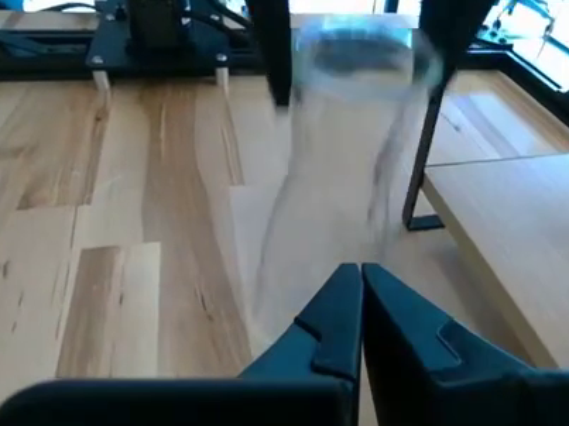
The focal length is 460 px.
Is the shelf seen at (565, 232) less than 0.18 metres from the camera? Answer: no
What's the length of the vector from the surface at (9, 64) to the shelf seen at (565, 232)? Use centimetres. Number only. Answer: 45.2
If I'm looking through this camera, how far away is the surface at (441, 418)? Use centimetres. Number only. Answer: 5.4
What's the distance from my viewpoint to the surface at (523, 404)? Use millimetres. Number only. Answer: 35
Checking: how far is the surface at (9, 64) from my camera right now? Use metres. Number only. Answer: 0.415
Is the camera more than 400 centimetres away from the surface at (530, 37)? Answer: no
